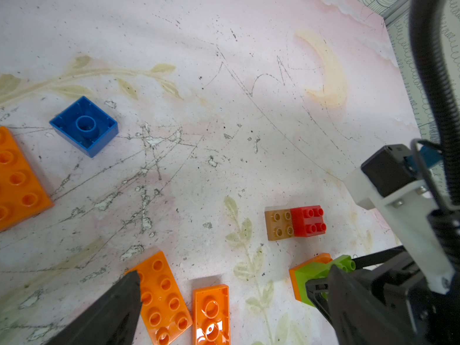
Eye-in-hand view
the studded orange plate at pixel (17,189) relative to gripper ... left: 15.1 cm; up: 1.6 cm; forward: 5.4 cm
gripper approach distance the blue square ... 9.5 cm
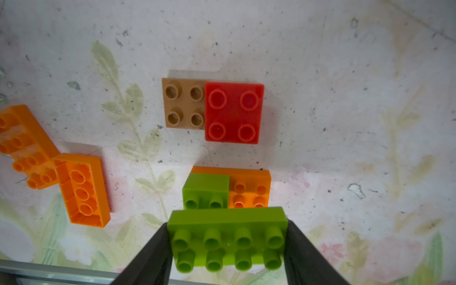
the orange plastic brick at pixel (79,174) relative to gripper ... left: 12.2 cm; up: 0.4 cm; forward: 4.2 cm
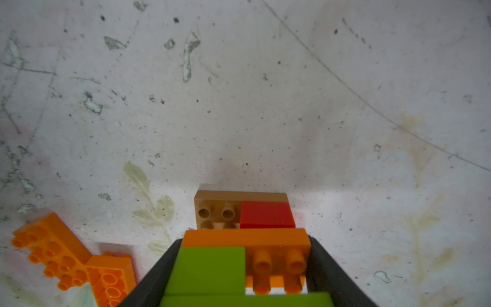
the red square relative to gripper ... right: 1.1 cm; up: 0.8 cm; forward: 1.5 cm
